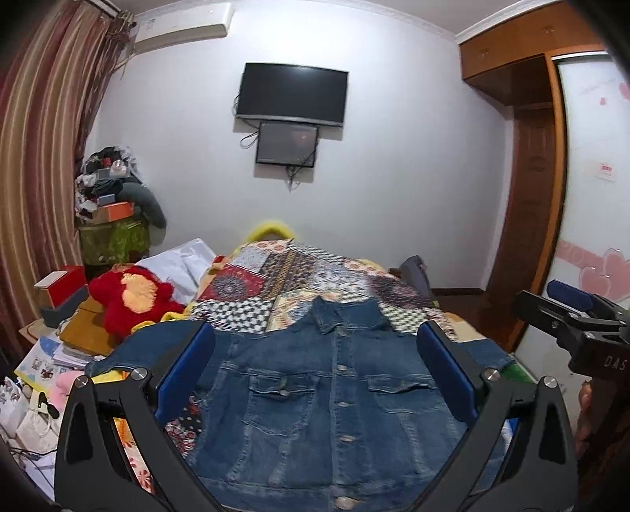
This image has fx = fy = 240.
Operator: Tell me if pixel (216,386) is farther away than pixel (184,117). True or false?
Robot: false
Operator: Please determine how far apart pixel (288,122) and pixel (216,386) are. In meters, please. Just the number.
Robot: 1.60
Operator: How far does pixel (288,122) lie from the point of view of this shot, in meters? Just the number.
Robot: 1.49
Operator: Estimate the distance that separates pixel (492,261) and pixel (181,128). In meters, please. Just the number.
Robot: 3.10
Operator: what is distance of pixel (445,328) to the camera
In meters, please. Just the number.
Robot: 0.60
